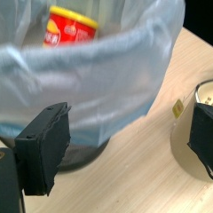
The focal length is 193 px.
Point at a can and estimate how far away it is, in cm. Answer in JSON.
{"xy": [67, 27], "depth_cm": 22.1}
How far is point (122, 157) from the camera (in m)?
0.36
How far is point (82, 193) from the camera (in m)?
0.32
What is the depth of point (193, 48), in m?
0.60
